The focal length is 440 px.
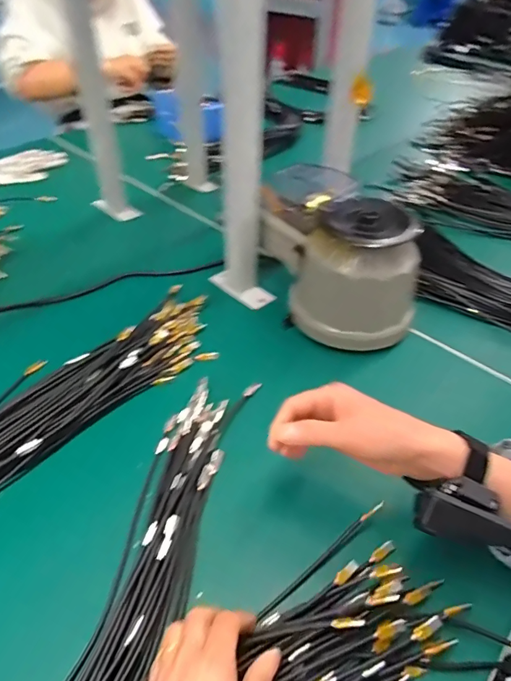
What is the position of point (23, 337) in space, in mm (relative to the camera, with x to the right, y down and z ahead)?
(-335, -4, 640)

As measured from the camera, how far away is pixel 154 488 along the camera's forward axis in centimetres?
41.4

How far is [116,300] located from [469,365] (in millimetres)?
486

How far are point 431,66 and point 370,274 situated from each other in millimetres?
1856

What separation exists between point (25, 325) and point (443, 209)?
75.0 cm

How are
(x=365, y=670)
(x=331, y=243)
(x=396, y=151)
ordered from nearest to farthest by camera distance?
(x=365, y=670) < (x=331, y=243) < (x=396, y=151)

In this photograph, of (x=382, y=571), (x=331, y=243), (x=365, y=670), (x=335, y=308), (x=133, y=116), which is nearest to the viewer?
(x=365, y=670)

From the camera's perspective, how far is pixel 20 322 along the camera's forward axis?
0.634 metres

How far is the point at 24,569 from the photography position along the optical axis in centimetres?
45.3

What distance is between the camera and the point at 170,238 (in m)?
0.830

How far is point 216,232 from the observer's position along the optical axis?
0.802 meters

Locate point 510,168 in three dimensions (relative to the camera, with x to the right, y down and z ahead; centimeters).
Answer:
(55.7, -37.6, 97.1)

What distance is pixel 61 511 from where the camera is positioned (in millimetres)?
490

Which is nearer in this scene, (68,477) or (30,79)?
(68,477)

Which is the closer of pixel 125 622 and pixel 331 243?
pixel 125 622

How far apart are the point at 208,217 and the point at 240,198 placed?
10.79 inches

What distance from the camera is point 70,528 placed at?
492mm

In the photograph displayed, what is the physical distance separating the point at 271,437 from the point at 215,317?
11.62 inches

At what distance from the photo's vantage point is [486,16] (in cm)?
183.2

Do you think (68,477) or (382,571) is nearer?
(382,571)

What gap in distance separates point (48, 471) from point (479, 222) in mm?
802

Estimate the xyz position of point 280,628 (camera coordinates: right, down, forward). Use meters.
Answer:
(0.019, 0.214, 0.329)

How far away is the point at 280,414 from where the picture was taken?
36.5cm
